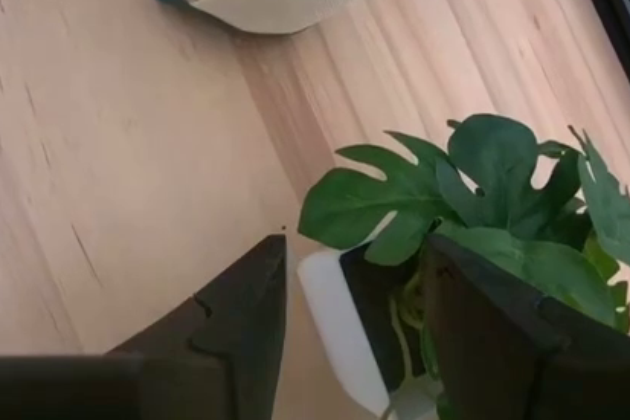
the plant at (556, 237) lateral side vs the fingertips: right
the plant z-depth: 6 inches
